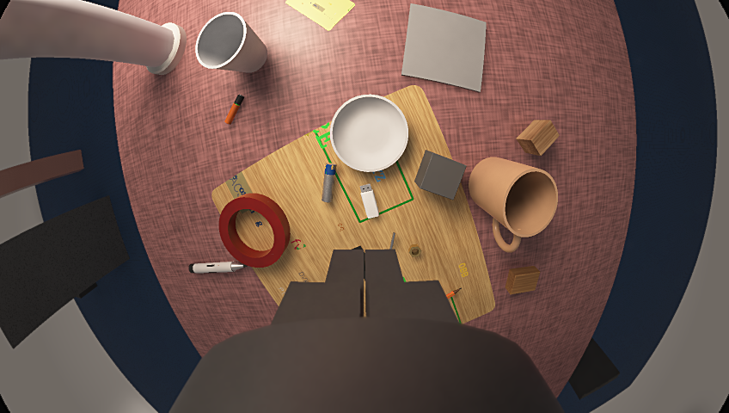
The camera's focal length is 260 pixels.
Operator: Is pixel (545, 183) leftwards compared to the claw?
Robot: No
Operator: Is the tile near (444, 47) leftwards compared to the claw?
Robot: No
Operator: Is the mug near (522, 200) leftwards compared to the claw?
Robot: No
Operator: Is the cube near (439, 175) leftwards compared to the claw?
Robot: No
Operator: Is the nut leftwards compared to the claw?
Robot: No
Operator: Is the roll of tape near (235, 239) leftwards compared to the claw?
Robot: Yes
